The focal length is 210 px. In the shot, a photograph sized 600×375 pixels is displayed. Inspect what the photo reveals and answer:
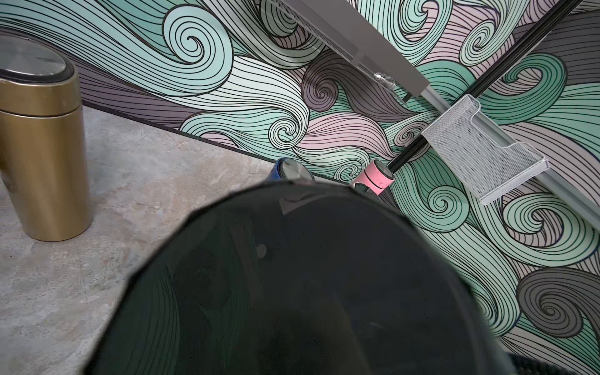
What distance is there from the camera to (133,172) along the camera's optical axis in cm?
39.7

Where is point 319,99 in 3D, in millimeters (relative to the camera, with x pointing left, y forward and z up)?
(-66, 599, 245)

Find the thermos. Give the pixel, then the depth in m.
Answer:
[47, 166], 0.206 m

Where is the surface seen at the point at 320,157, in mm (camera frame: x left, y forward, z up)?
(-89, 762, 115)

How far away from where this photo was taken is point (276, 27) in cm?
45.5

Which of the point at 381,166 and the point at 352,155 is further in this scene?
the point at 352,155

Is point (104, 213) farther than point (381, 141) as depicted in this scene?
No

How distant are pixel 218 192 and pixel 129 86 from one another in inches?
11.34

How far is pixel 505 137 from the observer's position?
0.571 meters

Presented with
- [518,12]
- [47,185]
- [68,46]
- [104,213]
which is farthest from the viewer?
[518,12]

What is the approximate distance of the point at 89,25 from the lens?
0.380 meters

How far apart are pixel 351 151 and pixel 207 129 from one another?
1.615 feet

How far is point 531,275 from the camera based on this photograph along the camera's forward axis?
20.82 inches

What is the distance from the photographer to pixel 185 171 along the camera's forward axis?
0.461 meters

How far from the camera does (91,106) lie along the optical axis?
0.448 metres

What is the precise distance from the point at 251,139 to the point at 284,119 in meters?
0.115

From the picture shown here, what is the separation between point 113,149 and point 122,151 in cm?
1.4

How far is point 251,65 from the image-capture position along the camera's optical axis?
495 millimetres
